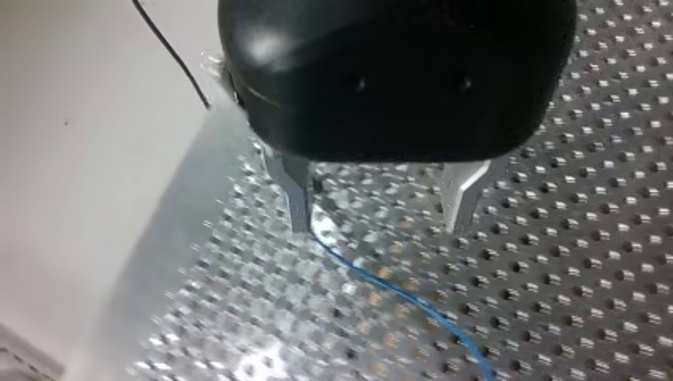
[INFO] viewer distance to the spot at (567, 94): 35.2 cm
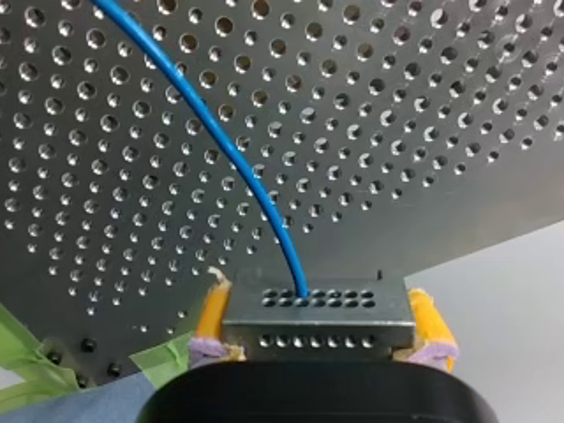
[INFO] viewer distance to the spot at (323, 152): 30.9 cm
